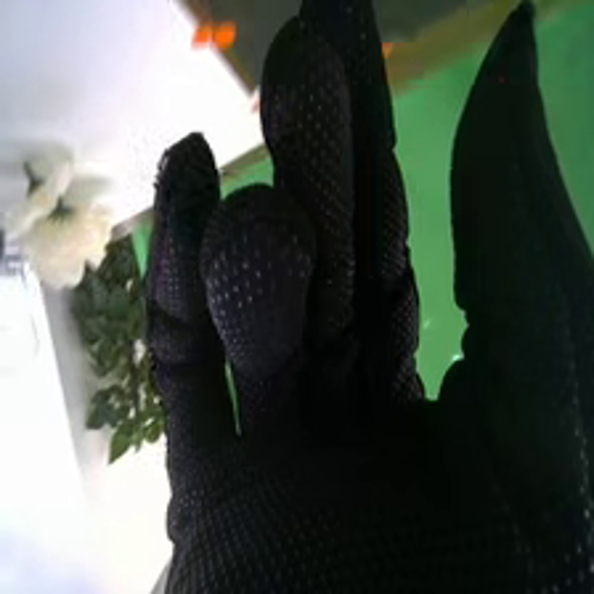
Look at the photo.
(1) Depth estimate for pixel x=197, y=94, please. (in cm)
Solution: 22.3 centimeters from the camera.
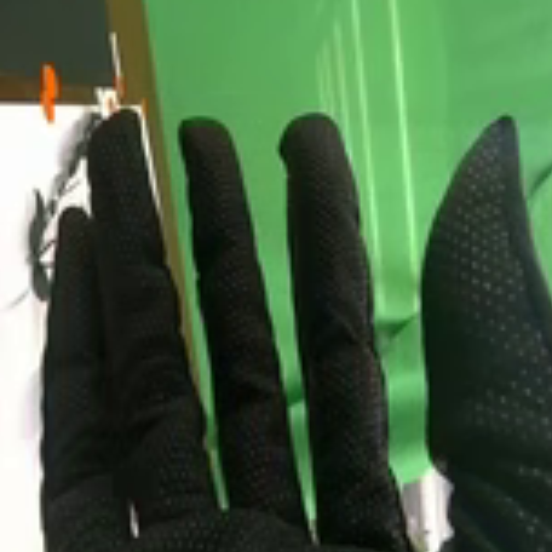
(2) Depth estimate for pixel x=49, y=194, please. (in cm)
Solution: 27.1 centimeters from the camera.
